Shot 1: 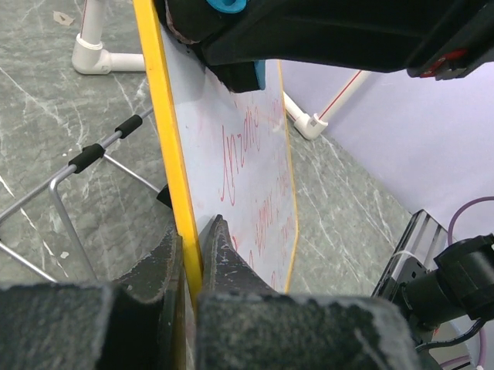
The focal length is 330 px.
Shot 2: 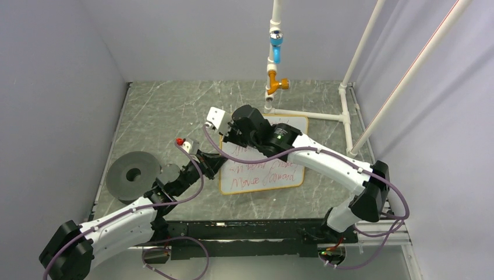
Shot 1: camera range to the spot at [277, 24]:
11.9 centimeters
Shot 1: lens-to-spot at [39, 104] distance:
37.4 centimeters
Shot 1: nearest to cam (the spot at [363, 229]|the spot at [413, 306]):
The spot at [413, 306]
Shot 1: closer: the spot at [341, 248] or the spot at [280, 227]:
The spot at [280, 227]
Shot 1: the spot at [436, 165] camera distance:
68.8 centimeters
